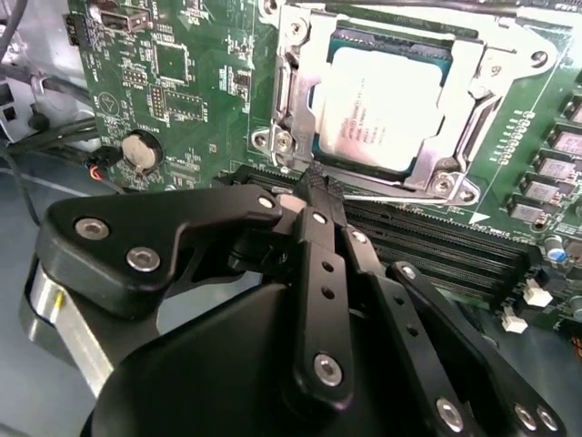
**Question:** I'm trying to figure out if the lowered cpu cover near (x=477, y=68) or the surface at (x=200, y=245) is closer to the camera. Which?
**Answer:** the surface at (x=200, y=245)

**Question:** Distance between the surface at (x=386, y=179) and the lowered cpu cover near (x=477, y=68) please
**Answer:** 53 millimeters

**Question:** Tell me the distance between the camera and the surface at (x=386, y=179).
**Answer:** 154 millimeters

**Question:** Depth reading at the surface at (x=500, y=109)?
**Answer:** 129 millimeters

